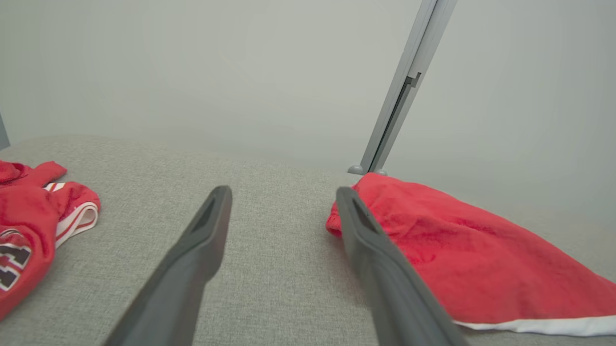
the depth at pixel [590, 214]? The camera is separated from pixel [590, 214] by 87.5 cm.
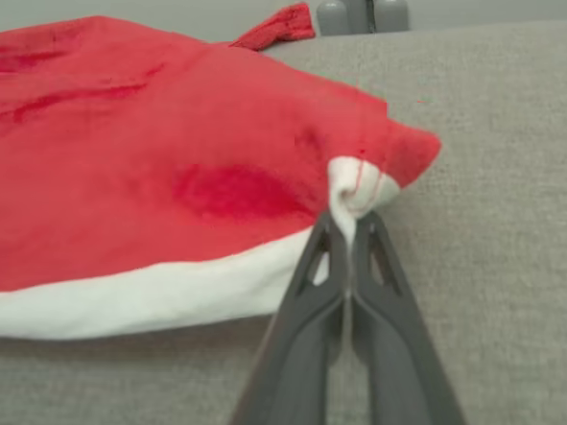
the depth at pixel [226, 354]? The camera is separated from pixel [226, 354] by 15.1 cm.
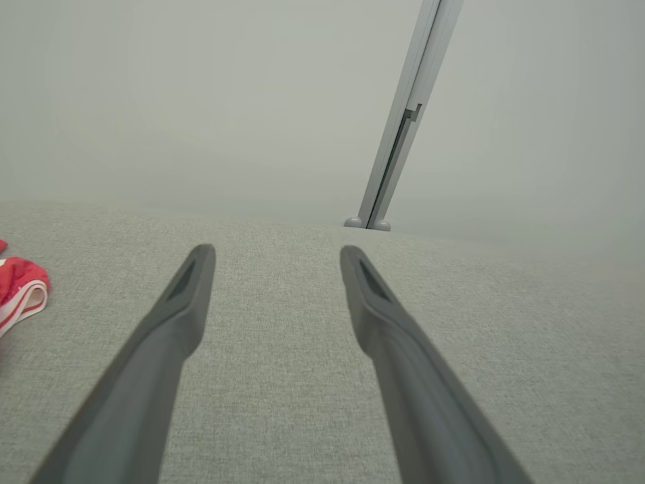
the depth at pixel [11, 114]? The camera is separated from pixel [11, 114] by 54.5 cm.
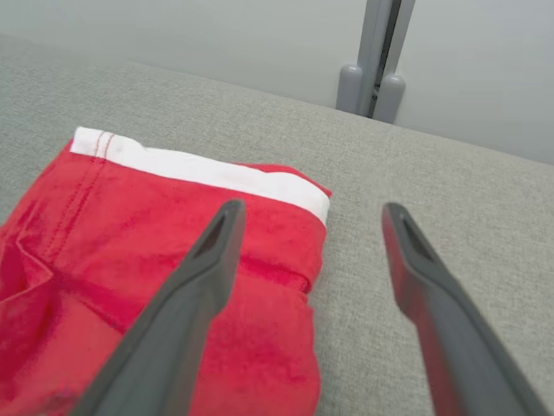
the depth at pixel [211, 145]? The camera is separated from pixel [211, 145] by 28.0 cm.
